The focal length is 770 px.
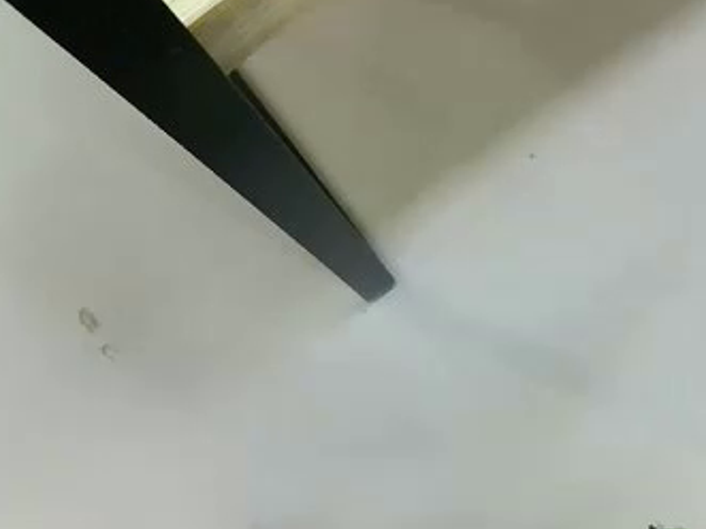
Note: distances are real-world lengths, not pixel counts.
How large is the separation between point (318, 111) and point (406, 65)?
1.33 inches

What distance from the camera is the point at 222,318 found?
0.252 meters

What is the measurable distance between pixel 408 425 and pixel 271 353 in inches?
1.96

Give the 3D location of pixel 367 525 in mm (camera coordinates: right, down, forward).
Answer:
(4, 81, 231)

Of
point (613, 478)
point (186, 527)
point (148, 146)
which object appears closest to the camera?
point (613, 478)

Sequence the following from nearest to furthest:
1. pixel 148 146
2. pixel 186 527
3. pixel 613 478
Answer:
1. pixel 613 478
2. pixel 186 527
3. pixel 148 146

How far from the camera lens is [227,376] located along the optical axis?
0.248m

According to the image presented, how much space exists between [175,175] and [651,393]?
6.85 inches

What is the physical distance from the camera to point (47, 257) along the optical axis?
0.269m

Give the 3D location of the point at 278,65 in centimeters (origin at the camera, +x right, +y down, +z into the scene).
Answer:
(-2.6, -7.1, 26.8)

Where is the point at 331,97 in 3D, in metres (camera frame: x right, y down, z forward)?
(-0.007, -0.057, 0.261)

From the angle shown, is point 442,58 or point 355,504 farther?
point 442,58

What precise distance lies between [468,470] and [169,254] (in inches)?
4.82

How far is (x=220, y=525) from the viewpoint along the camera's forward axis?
0.785 feet

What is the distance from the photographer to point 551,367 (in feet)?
0.756

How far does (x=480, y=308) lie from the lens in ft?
0.781

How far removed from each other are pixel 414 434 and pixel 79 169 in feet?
0.505

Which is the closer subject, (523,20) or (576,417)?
(576,417)

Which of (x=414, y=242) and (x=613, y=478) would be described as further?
(x=414, y=242)

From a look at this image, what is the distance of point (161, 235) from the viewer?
0.262 m

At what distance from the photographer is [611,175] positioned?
23.9cm

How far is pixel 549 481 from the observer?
0.734 ft

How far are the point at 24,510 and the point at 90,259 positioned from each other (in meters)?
0.094
